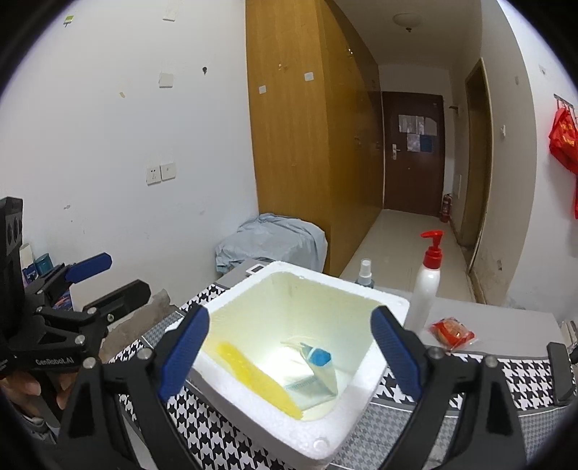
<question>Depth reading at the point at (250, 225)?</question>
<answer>Somewhere near 1578 millimetres.</answer>
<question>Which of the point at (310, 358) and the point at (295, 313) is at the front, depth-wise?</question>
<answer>The closer one is the point at (310, 358).</answer>
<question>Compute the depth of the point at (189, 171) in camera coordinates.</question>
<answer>I'd estimate 1102 millimetres.</answer>
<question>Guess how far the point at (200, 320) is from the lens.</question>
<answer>102 millimetres from the camera.</answer>
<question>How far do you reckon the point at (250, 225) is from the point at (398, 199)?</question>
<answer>The distance is about 2859 millimetres.</answer>
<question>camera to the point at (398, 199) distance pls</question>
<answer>3370 millimetres from the camera.</answer>
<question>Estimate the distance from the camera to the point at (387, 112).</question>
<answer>It's roughly 2854 millimetres from the lens.</answer>
